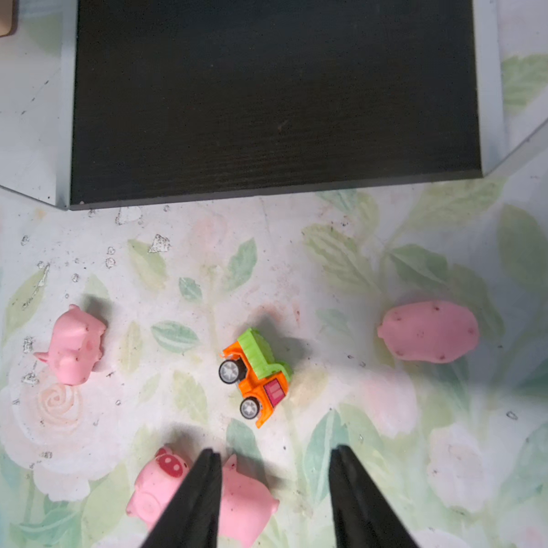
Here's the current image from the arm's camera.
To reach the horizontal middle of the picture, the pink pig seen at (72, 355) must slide right.
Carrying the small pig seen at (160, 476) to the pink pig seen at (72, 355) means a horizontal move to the left in the frame.
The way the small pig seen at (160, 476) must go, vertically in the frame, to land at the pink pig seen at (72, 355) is up.
